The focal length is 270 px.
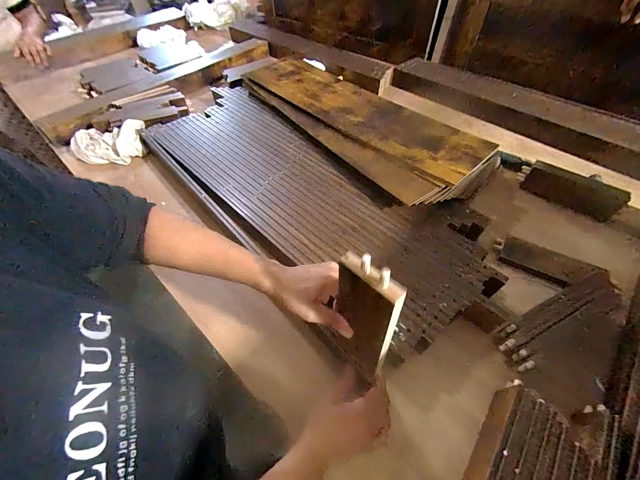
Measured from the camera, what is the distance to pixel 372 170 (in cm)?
59.1

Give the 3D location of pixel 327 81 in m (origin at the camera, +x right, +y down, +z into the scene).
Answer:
(0.023, -0.469, 0.793)

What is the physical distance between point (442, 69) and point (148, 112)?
95.6 centimetres

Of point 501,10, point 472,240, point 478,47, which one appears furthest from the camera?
point 478,47

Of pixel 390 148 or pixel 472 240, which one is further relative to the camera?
pixel 390 148

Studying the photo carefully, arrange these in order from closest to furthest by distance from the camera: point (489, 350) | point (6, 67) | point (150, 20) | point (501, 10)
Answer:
1. point (489, 350)
2. point (501, 10)
3. point (6, 67)
4. point (150, 20)

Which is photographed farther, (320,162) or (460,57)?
(460,57)

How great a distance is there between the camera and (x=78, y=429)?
0.181 metres

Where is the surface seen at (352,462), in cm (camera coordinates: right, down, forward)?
(4.3, 28.8, 35.0)

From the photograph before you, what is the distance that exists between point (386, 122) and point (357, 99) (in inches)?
4.86

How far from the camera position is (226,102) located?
83.3 centimetres

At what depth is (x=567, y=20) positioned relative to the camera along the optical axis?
66.5cm

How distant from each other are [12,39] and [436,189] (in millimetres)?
1648

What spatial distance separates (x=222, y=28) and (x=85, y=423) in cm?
161.5

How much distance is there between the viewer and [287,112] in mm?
747

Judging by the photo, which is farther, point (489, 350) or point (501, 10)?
point (501, 10)

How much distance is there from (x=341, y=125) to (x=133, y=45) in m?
1.280

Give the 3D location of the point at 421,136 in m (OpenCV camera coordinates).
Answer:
(0.231, -0.234, 0.611)

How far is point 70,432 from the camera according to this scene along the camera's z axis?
6.94 inches

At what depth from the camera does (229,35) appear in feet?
4.251

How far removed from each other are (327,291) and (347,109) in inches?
22.78

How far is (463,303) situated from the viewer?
16.63 inches

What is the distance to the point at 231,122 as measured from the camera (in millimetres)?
780
